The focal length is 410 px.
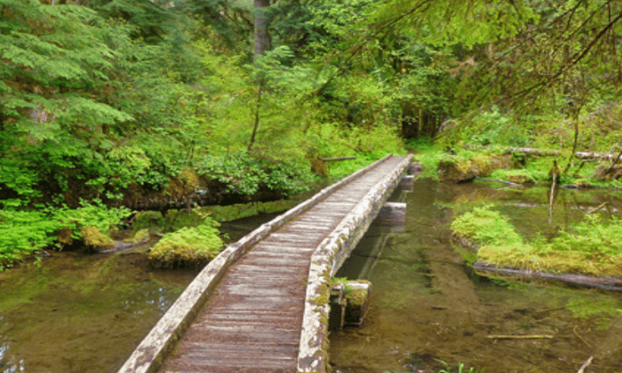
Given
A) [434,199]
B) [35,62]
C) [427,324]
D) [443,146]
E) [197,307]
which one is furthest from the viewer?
[434,199]

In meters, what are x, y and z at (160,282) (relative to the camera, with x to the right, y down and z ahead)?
(-2.92, 1.87, 8.08)

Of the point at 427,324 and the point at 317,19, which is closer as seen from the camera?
the point at 427,324

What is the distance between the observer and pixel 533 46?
338 cm

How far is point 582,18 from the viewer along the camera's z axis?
3.36 meters

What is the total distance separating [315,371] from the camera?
154 inches

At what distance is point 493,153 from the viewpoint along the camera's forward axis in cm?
2225

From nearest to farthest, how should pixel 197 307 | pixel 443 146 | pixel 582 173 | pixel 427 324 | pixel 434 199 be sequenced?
pixel 443 146
pixel 197 307
pixel 427 324
pixel 434 199
pixel 582 173

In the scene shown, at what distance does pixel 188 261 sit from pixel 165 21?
11.1m

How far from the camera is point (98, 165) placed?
10493mm

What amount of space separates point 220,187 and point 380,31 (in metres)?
10.2

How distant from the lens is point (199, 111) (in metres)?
15.1

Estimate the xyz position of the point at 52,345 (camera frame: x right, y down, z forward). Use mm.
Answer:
(-3509, 2160, 5719)

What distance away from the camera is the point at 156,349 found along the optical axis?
417cm

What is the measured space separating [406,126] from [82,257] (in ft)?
97.3

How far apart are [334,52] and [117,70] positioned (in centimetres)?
875

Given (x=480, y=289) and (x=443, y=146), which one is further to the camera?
(x=480, y=289)

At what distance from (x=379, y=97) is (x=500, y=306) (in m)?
21.1

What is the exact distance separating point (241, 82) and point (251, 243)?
21.5 ft

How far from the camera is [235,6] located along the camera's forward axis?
2391 centimetres

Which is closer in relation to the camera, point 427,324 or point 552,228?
point 427,324

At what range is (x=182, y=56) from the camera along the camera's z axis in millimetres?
18370

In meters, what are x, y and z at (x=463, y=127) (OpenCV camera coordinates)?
(1.18, -0.45, 3.11)
